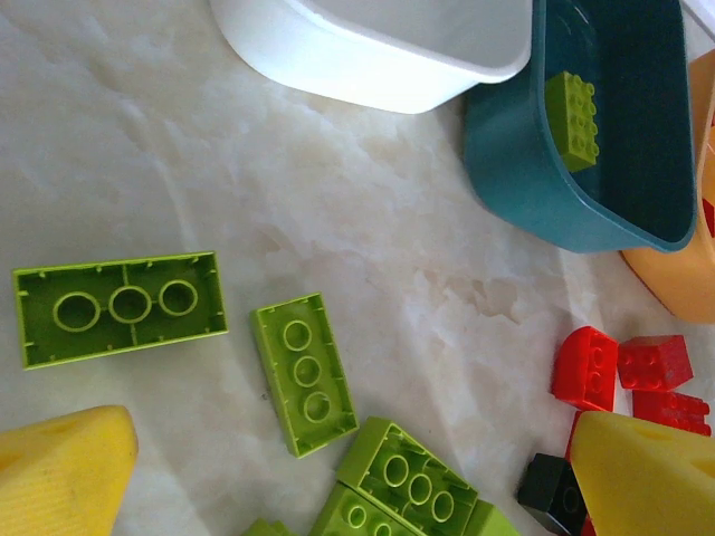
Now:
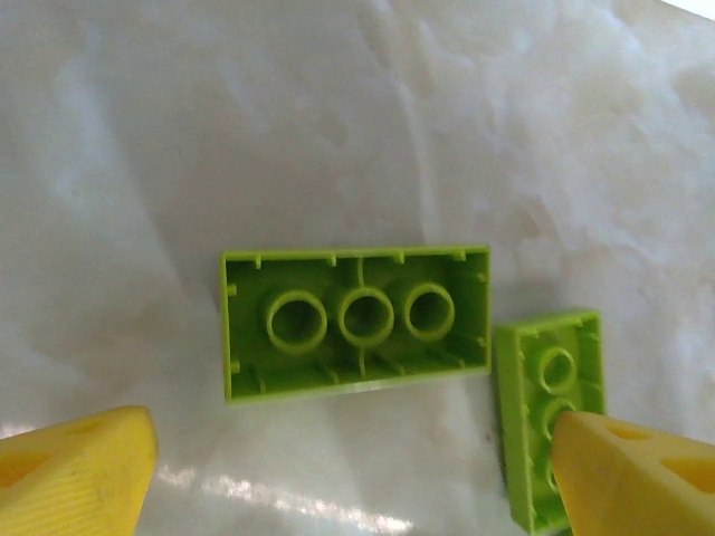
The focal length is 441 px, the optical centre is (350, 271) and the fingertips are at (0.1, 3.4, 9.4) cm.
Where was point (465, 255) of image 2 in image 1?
[198, 257]
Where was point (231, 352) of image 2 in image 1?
[26, 335]
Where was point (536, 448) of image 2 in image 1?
[293, 393]
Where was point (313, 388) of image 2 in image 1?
[92, 353]
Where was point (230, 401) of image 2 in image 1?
[26, 368]
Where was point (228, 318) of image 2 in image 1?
[22, 312]
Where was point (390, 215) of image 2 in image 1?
[160, 245]
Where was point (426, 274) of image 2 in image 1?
[174, 274]
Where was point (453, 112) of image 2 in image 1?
[199, 175]
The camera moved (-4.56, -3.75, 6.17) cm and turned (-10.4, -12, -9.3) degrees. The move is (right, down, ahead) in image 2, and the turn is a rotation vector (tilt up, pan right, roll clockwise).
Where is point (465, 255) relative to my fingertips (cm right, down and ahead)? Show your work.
Match in image 1: (198, 257)
Lens distortion: small
With the camera's turn undone = (198, 257) rotated by (10.4, 12, 9.3) degrees = (303, 161)
Parallax in x = 303 - 465 = -162 px
Pixels from centre = 303 - 350 = -47 px
Depth = (focal length · move right - pixels from centre · move ahead) / parallax = (441 · (-4.56) - (-47) · 6.17) / (-162) = (-2010.96 - (-289.99)) / (-162) = -1720.97 / (-162) = 10.6 cm
Right of the camera = (x - centre x) · depth / focal length = (465 - 350) · 10.6 / 441 = 2.8 cm
Down from the camera = (y - centre y) · depth / focal length = (255 - 271) · 10.6 / 441 = -0.4 cm
From the fingertips = (right, down, depth) - fingertips = (2.8, -0.4, 10.6) - (0.1, 3.4, 9.4) = (2.7, -3.8, 1.2) cm
If I closed now, would that point be between the fingertips? no
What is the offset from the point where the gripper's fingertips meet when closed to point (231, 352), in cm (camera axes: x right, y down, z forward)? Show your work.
Match in image 1: (26, 335)
Lens distortion: small
With the camera's turn undone = (26, 335) rotated by (10.4, 12, 9.3) degrees = (151, 212)
Parallax in y = 212 - 352 = -140 px
Pixels from centre = 212 - 271 = -59 px
Depth = (focal length · move down - pixels from centre · move ahead) / parallax = (441 · (-3.75) - (-59) · 6.17) / (-140) = (-1653.75 - (-364.03)) / (-140) = -1289.72 / (-140) = 9.2 cm
Right of the camera = (x - centre x) · depth / focal length = (231 - 350) · 9.2 / 441 = -2.5 cm
Down from the camera = (y - centre y) · depth / focal length = (352 - 271) · 9.2 / 441 = 1.7 cm
From the fingertips = (right, down, depth) - fingertips = (-2.5, 1.7, 9.2) - (0.1, 3.4, 9.4) = (-2.6, -1.7, -0.2) cm
If I closed now, would that point be between the fingertips? maybe
